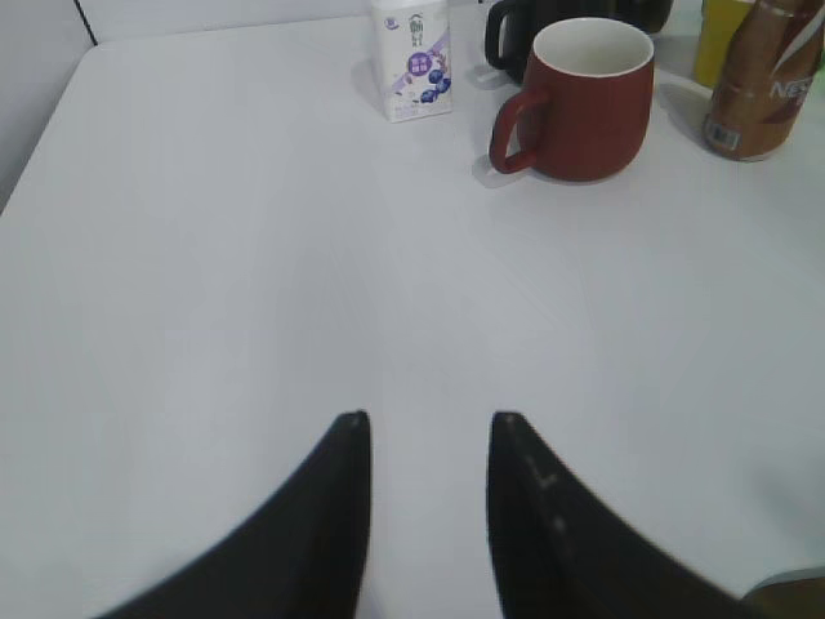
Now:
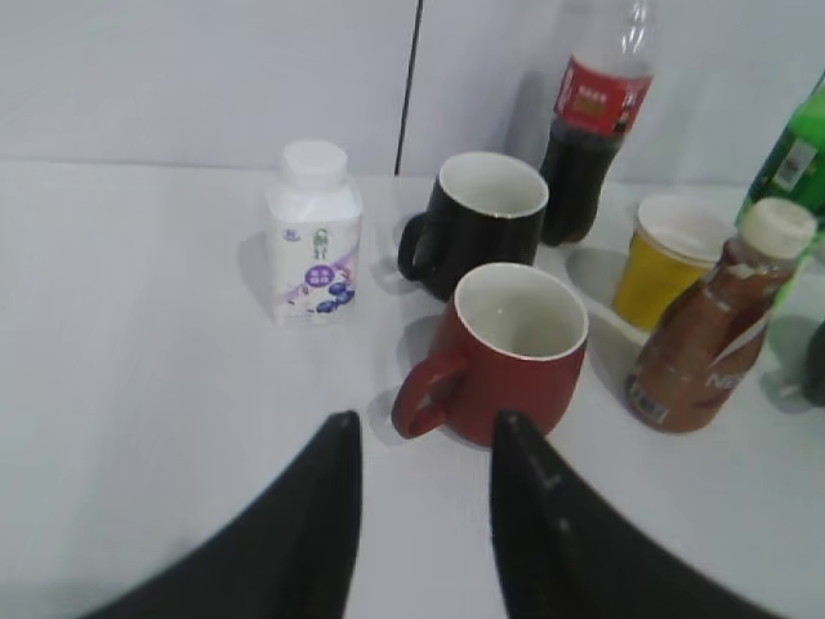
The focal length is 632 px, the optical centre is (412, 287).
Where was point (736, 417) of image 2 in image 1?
[811, 143]
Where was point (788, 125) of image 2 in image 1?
out of view
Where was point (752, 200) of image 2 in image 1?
out of view
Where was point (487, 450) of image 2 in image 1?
[573, 185]
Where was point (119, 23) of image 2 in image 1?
out of view
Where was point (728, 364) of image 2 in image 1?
[789, 69]
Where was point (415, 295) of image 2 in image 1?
[505, 88]
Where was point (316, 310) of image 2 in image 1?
[420, 100]
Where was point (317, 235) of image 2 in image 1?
[413, 21]
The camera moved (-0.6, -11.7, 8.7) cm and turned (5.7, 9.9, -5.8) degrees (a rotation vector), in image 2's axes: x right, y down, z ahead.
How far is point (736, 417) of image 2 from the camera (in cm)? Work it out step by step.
In image 1: (811, 143)
Lens distortion: small
Without the rotation = (811, 143) rotated by (-5.7, -9.9, 5.8) degrees = (676, 249)
Disparity in y = 249 − 417 = -168 px
Pixels from centre = 249 − 287 = -38 px
Depth = (focal length × move down − pixels from centre × move ahead) ÷ disparity = (632 × (-11.7) − (-38) × 8.7) ÷ (-168) = (-7394.4 − (-330.6)) ÷ (-168) = -7063.8 ÷ (-168) = 42.0 cm
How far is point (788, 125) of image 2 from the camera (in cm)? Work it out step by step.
In image 1: out of view, so can't triangulate
Depth ≈ 43.9 cm
